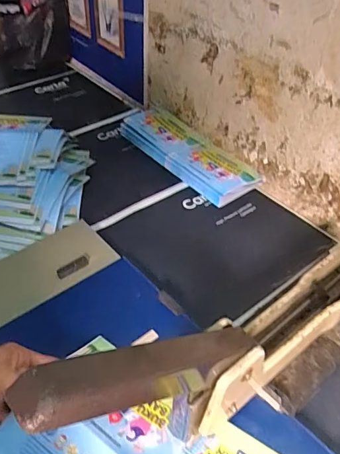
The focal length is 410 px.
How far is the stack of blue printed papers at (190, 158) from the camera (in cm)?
81.4
